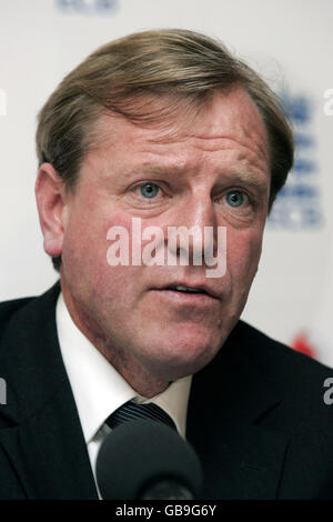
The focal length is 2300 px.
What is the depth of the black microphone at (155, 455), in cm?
133.3
